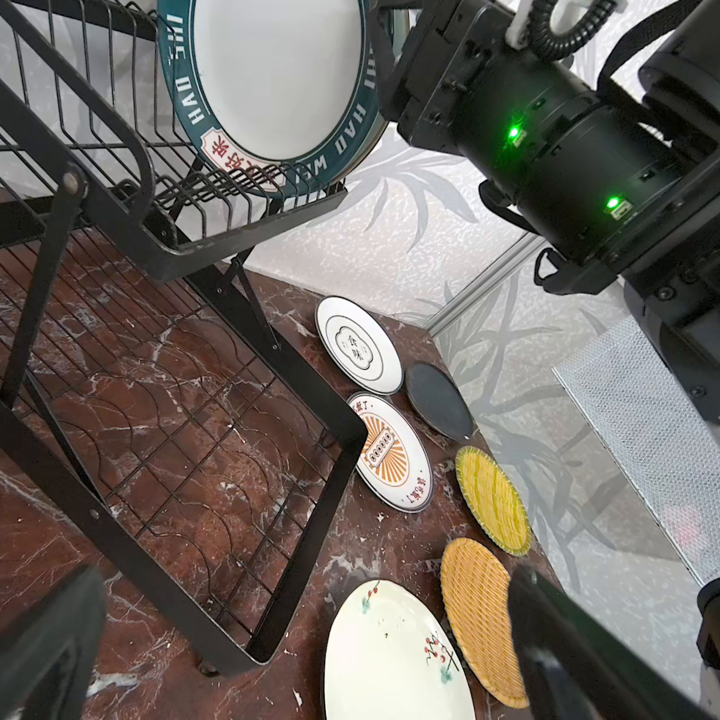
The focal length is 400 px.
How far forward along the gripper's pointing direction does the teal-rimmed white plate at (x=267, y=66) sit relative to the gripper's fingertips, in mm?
Approx. 355 mm

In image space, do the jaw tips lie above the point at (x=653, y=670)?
Yes

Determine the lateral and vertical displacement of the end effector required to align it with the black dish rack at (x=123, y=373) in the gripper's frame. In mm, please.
Left 191 mm, down 115 mm

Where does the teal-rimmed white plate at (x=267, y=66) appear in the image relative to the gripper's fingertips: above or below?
Above

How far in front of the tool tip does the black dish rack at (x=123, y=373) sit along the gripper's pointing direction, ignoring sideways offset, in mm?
Approx. 307 mm

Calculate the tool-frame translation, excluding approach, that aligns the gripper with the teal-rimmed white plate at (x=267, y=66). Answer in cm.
Left 3.4 cm, up 14.2 cm

